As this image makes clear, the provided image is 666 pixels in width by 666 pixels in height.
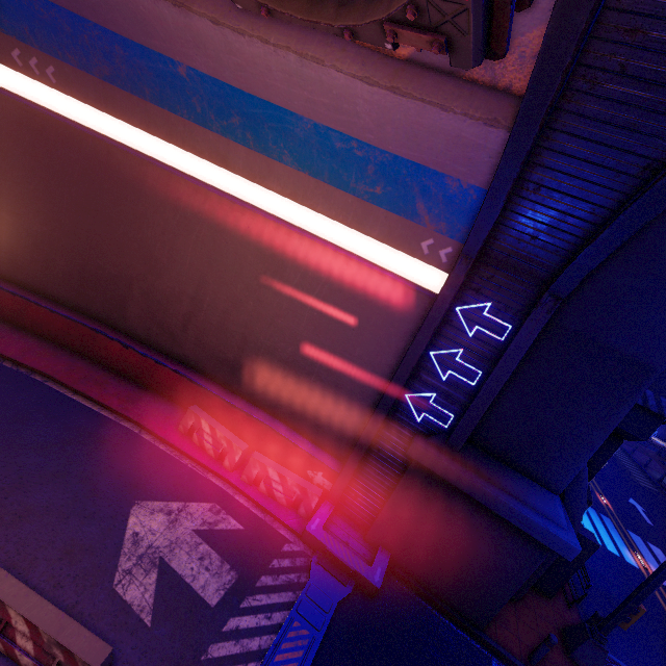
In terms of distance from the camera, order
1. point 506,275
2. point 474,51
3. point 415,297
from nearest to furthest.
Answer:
1. point 474,51
2. point 506,275
3. point 415,297

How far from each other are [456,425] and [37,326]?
15.1 m

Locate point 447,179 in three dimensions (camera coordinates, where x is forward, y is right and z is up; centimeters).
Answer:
(758, 262, 349)

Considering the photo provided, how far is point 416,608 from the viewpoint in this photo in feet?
30.7

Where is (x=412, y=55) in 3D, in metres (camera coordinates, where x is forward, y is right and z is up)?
(5.98, 1.43, 4.98)

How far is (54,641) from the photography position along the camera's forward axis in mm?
5363

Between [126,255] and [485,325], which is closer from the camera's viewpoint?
[485,325]

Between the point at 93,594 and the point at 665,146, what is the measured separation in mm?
12323

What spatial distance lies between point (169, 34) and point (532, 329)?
1115cm

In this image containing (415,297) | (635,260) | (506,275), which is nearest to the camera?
(635,260)

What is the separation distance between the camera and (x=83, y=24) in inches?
348

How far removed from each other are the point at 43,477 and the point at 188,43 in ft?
36.4

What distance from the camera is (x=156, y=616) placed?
6793 millimetres

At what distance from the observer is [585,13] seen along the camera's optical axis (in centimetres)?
331

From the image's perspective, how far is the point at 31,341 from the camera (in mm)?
12219

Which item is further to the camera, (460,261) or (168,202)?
(168,202)

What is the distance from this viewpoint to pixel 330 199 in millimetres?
9609

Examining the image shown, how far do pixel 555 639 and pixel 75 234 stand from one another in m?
19.4

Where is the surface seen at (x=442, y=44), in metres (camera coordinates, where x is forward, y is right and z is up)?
(4.08, 1.34, 3.54)

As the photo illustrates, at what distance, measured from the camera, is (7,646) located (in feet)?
17.9

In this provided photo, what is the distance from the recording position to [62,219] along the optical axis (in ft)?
39.1

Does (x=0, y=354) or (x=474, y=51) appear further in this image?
(x=0, y=354)

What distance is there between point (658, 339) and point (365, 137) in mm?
7862
